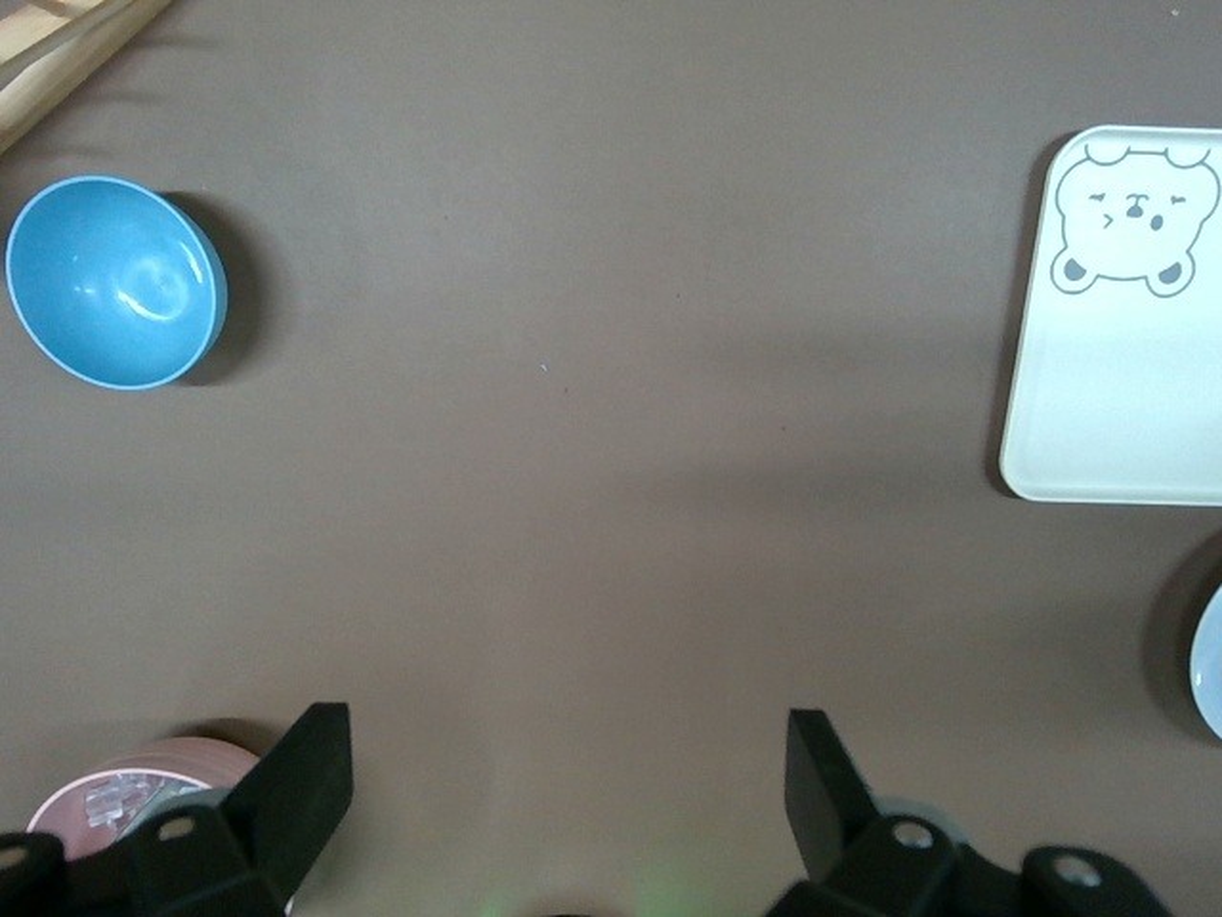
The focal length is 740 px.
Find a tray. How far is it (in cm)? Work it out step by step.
Pixel: (1125, 383)
Endpoints: (1110, 127), (1110, 503)
Size in the image = 503 - 127 = 376 px
True size ≈ 27.3 cm
Distance = focal length × true size / size in the image = 740 × 27.3 / 376 = 53.7 cm
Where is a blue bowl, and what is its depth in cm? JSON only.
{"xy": [113, 281], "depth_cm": 51.1}
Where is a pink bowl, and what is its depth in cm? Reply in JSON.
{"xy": [144, 795], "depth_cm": 57.5}
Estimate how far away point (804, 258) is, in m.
0.528
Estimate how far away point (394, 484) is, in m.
0.566
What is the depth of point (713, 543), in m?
0.580
